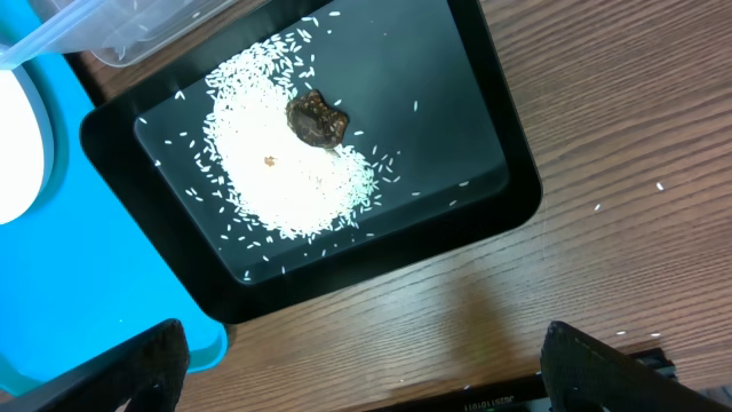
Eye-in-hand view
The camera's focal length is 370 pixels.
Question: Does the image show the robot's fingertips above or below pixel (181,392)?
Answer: above

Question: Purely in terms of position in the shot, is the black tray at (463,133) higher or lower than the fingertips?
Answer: higher

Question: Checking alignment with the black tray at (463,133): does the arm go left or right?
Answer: right

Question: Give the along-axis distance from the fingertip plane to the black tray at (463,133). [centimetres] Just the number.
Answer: 18.6

